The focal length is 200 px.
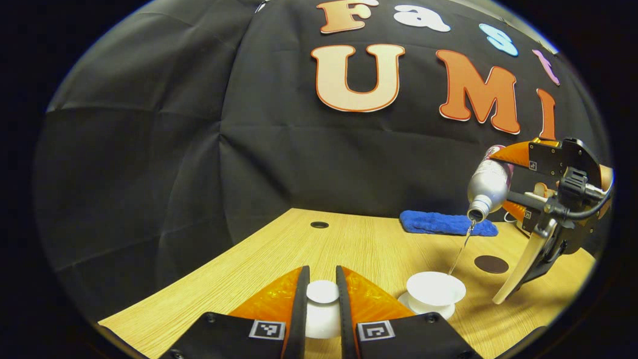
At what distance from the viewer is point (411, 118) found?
54.5cm

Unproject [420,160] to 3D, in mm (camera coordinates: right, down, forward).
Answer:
(333, -74, 575)

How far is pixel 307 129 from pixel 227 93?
13.54 inches

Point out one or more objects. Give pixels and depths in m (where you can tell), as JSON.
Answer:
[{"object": "round dark brown coaster", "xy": [490, 264]}, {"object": "white teacup lid", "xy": [322, 312], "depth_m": 0.085}, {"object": "folded blue cloth", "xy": [446, 223], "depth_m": 0.510}, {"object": "stream", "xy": [457, 258]}, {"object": "desk", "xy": [355, 245], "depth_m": 0.452}]

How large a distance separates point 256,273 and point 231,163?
482mm

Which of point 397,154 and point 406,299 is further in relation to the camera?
point 397,154

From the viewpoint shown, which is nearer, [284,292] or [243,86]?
[284,292]

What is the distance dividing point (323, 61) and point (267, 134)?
14.31 inches

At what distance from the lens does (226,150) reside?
2.092 feet

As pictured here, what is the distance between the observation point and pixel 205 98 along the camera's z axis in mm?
507

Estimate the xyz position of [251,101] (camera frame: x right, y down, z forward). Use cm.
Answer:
(-24.1, -32.1, 61.5)

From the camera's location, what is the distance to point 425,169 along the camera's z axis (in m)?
0.578

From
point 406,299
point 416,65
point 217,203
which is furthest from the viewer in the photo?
point 217,203

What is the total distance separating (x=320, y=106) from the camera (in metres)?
0.610

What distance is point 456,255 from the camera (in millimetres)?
356

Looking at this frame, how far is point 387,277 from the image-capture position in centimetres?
30.2

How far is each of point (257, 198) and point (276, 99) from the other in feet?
1.358

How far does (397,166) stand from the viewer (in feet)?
1.973
